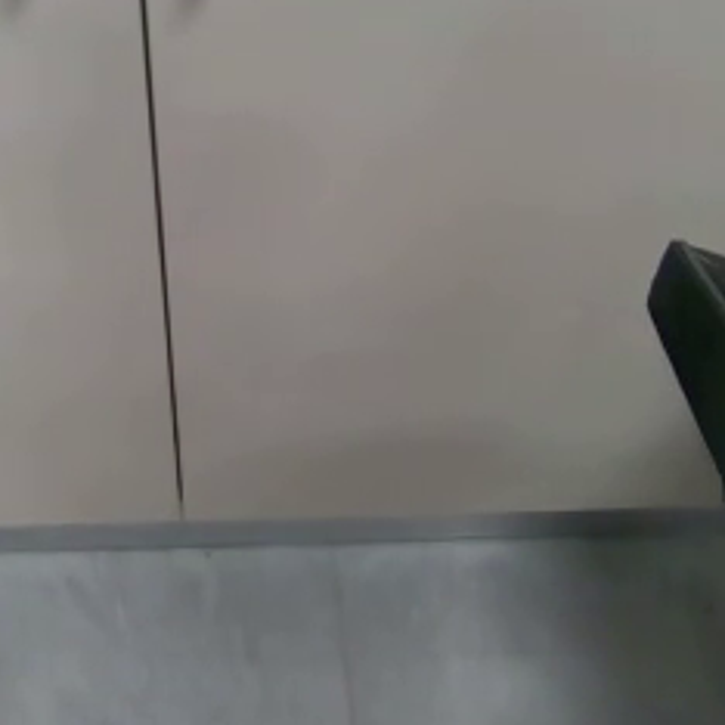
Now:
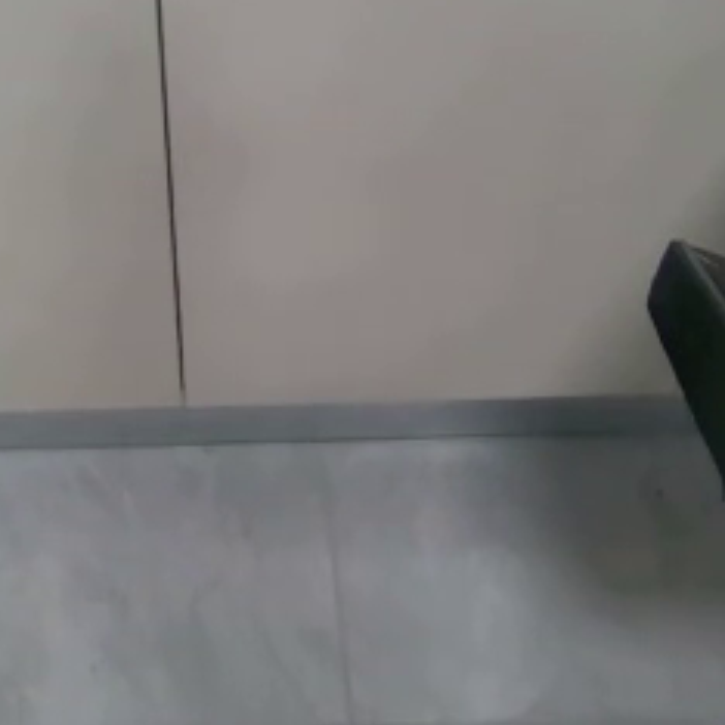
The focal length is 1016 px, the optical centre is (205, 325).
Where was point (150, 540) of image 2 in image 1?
[145, 662]
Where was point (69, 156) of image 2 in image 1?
[49, 267]
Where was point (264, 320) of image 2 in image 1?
[273, 433]
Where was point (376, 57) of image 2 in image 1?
[406, 160]
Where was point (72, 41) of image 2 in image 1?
[50, 145]
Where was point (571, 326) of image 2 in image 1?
[618, 437]
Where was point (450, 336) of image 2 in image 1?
[482, 447]
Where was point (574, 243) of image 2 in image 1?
[626, 352]
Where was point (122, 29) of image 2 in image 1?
[109, 131]
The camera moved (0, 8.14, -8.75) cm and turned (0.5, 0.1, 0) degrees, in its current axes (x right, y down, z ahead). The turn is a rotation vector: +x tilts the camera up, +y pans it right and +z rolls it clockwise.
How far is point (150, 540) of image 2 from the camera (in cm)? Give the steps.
Same point in image 1: (145, 662)
Lens distortion: small
With the camera's turn undone = (145, 662) rotated by (-0.5, -0.1, 0) degrees = (143, 672)
Disparity in y = 672 - 540 = 132 px
Pixels from centre = 672 - 325 = 347 px
Depth = (focal length * move down - pixels from centre * move ahead) / disparity = (1016 * 8.14 - 347 * (-8.75)) / 132 = (8270.24 - (-3036.25)) / 132 = 11306.49 / 132 = 85.7 cm
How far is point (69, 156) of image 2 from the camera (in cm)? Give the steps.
Same point in image 1: (49, 267)
Lens distortion: small
With the camera's turn undone = (49, 267) rotated by (-0.5, -0.1, 0) degrees = (47, 276)
Disparity in y = 276 - 156 = 120 px
Pixels from centre = 276 - 325 = -49 px
Depth = (focal length * move down - pixels from centre * move ahead) / disparity = (1016 * 8.14 - (-49) * (-8.75)) / 120 = (8270.24 - 428.75) / 120 = 7841.49 / 120 = 65.3 cm
